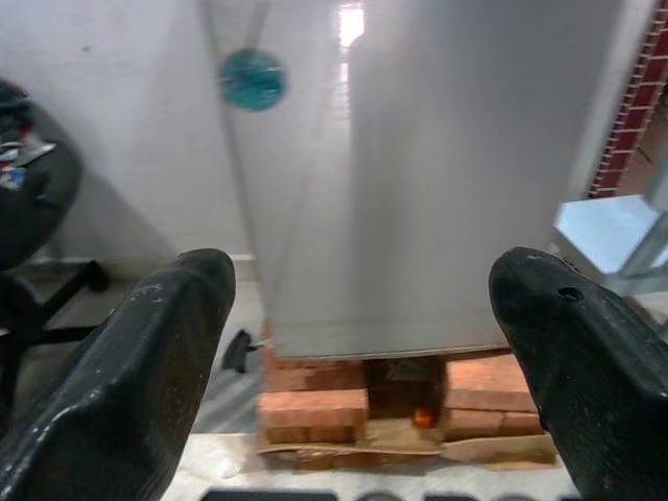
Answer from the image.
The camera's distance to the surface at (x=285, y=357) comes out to 30.2 in.
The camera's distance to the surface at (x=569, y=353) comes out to 2.9 in.
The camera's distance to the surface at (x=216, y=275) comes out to 3.6 in.
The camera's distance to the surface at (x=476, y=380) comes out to 29.4 in.
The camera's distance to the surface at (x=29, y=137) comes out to 36.0 in.
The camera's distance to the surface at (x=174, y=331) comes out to 2.7 in.
